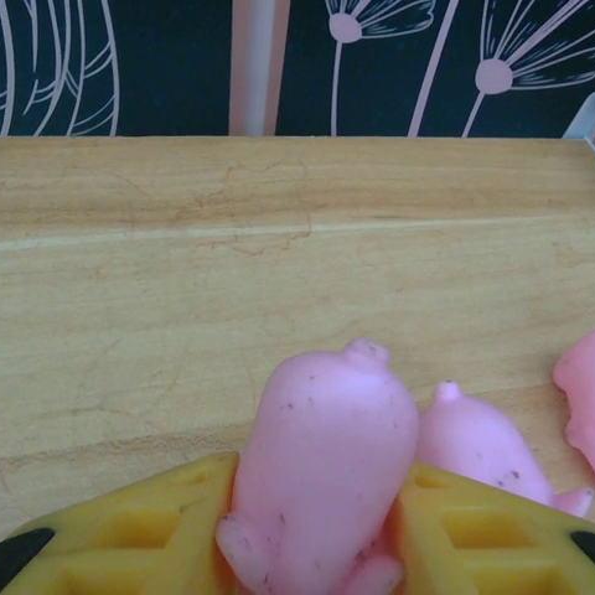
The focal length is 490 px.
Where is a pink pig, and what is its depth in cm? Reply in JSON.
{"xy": [325, 461], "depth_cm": 7.0}
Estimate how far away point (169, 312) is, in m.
0.148
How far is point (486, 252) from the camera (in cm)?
18.2
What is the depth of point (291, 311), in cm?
15.4
